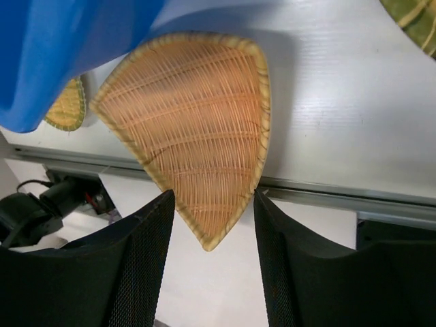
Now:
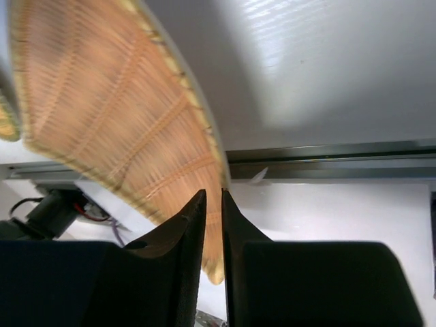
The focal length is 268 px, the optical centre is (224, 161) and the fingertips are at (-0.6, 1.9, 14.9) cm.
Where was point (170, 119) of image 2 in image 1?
[223, 137]
